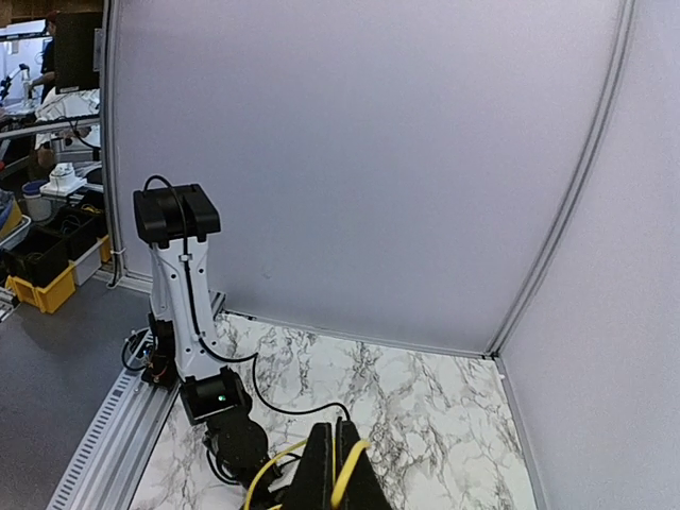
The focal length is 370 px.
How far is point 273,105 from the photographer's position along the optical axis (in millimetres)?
661

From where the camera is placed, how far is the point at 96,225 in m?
0.81

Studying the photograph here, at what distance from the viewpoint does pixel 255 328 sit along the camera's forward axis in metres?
0.81

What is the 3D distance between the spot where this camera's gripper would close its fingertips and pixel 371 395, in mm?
664

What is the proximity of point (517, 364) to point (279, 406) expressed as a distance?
1.875ft

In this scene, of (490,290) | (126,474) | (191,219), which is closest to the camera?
(191,219)

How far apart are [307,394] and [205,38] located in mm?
724

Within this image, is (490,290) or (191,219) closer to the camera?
(191,219)

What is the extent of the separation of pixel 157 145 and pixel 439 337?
0.82 metres

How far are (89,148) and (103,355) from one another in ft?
1.79

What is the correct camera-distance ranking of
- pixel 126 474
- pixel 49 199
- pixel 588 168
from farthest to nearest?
pixel 49 199 > pixel 588 168 > pixel 126 474

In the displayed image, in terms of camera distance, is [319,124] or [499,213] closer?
[319,124]

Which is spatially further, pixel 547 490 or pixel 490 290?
pixel 490 290

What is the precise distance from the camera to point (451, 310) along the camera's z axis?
870mm

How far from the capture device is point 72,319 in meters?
0.70

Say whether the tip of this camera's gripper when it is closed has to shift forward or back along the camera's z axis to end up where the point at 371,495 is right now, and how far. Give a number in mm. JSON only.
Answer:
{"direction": "back", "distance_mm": 34}

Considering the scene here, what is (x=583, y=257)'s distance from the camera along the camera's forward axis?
0.63 metres

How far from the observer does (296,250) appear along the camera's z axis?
32.02 inches

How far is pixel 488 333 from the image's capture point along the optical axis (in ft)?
2.96

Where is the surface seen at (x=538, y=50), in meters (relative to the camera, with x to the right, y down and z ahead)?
(0.402, -0.391, 0.559)

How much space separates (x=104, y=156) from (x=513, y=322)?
1070 millimetres

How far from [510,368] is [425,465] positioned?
38.2cm

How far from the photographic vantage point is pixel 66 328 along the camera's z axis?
2.181ft

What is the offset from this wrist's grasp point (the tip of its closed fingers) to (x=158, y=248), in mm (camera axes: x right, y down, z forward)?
(-195, -56, 288)

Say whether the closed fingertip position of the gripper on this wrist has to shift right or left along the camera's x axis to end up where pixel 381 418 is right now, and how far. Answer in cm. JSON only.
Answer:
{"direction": "right", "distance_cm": 9.7}

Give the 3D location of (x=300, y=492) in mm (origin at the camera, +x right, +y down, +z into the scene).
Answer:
(-6, 48, 62)

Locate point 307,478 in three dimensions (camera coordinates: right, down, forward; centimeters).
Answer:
(-0.5, 4.7, 6.6)
